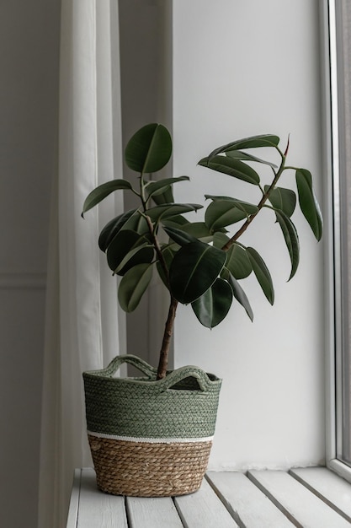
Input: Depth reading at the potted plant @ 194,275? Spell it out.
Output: six feet
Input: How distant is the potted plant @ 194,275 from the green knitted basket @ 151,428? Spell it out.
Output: one foot
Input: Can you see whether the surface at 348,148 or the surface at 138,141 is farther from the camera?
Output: the surface at 348,148
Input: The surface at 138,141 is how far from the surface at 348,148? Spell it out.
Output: two feet
